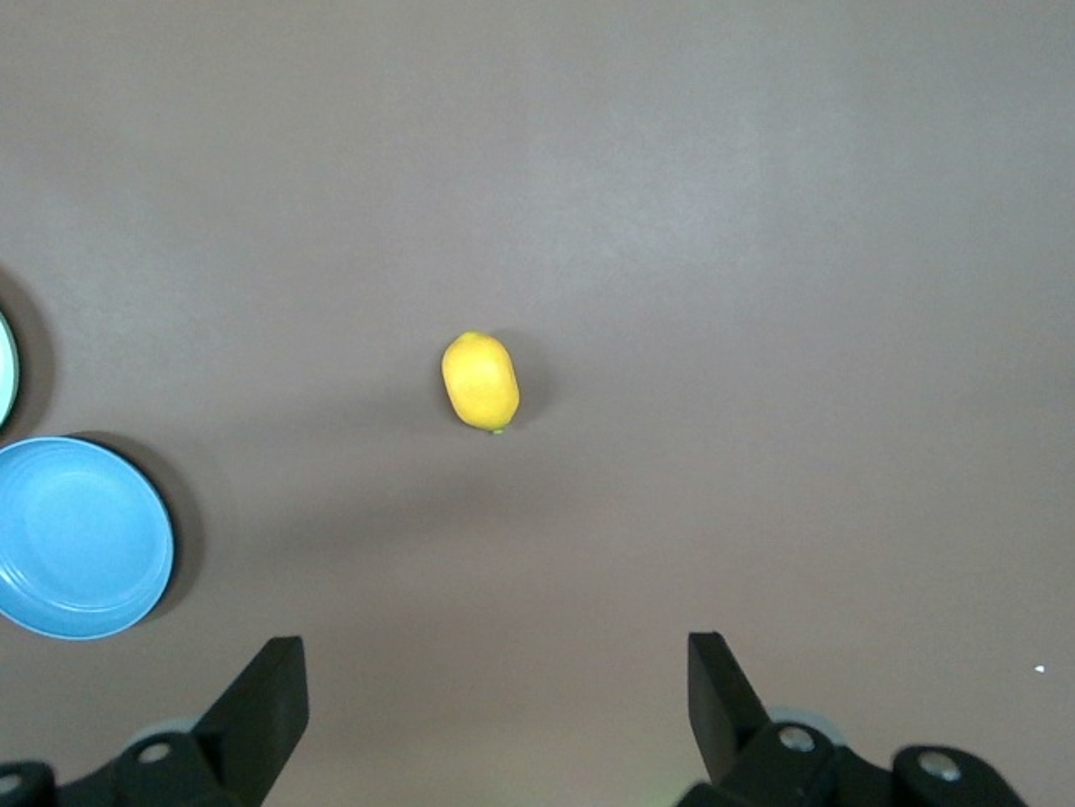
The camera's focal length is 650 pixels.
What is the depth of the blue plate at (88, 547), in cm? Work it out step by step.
Physical size: about 18.9 cm
Edge pixels: (87, 443), (87, 638)
Size in the image = 638 - 443 = 195 px
Distance from the camera = focal length * physical size / size in the image = 650 * 18.9 / 195 = 63.0 cm
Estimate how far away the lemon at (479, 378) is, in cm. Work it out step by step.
Physical size: about 8.6 cm
Edge pixels: (468, 331), (493, 431)
Size in the image = sqrt((493 - 468)^2 + (431 - 331)^2) = 103 px
Distance from the camera = focal length * physical size / size in the image = 650 * 8.6 / 103 = 54.3 cm
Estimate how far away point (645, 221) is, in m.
0.56
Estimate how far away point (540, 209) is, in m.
0.56
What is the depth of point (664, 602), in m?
0.62
